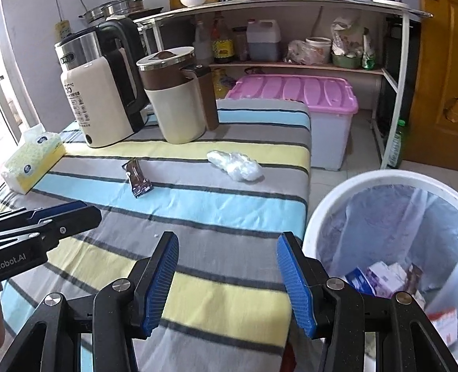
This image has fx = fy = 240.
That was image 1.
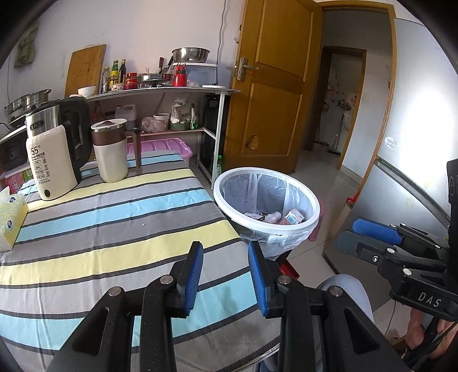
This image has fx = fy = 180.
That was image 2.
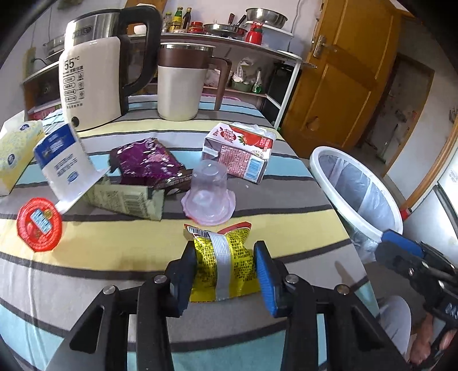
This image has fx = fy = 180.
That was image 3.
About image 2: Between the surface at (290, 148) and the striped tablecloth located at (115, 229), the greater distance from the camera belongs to the surface at (290, 148).
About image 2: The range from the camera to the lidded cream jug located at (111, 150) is 0.309 meters.
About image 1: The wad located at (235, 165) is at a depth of 0.273 meters.
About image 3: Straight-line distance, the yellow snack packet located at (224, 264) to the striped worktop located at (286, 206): 0.109 meters.
